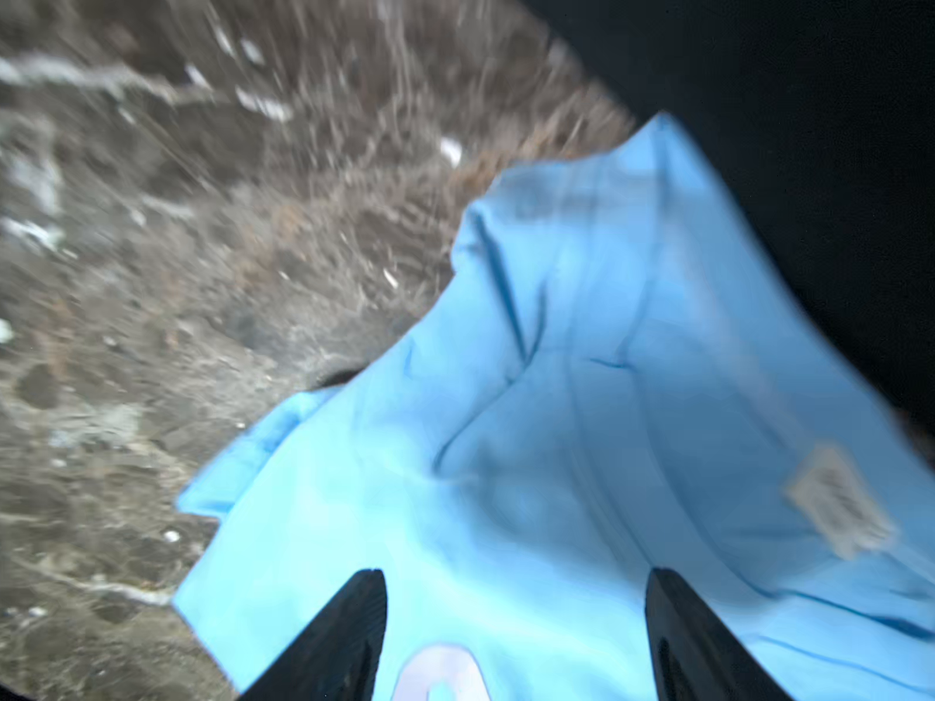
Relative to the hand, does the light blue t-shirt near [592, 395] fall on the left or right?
Right
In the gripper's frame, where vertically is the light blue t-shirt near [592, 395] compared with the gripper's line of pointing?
2.3 cm up
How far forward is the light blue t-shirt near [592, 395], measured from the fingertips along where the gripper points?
4.4 cm
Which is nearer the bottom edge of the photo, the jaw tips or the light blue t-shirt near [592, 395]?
The jaw tips
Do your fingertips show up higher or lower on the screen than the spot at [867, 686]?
Higher
